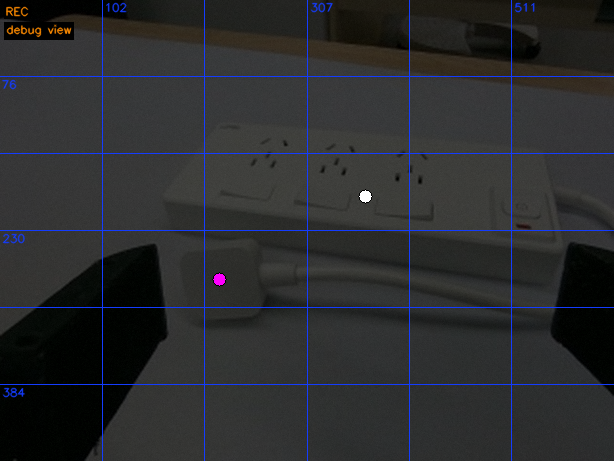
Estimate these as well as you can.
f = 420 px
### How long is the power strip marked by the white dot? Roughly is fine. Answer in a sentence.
It comes to about 21 cm.

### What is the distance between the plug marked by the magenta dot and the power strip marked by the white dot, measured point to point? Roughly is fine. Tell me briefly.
Looks like 9 cm.

